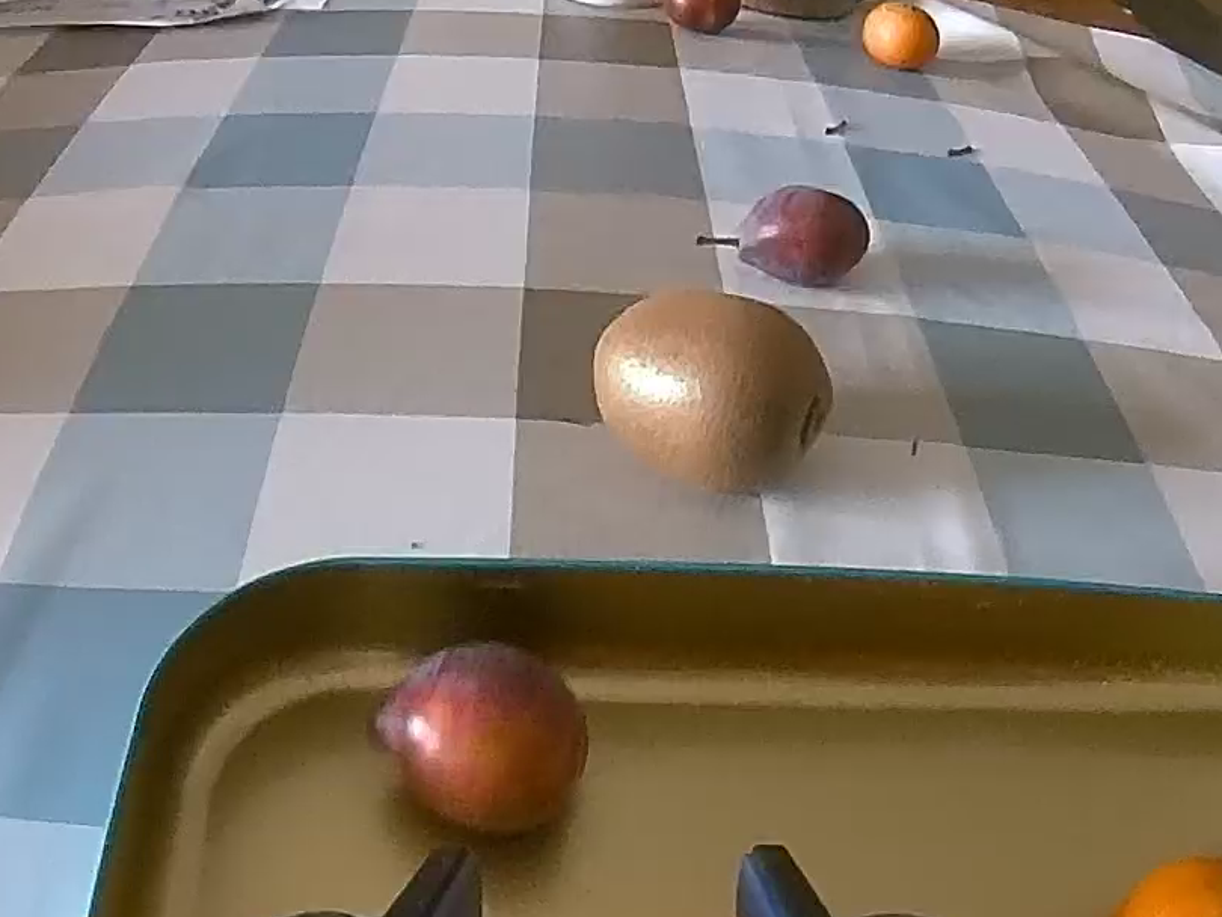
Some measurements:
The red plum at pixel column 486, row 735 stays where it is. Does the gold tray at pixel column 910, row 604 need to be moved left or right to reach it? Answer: left
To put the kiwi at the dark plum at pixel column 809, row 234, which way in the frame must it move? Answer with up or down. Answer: up
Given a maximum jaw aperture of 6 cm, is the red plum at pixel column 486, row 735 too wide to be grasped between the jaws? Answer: no
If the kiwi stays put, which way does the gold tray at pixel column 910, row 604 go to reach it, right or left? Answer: left
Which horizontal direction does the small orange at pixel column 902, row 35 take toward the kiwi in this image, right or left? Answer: left
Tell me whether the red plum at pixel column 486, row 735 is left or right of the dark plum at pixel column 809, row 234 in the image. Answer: left
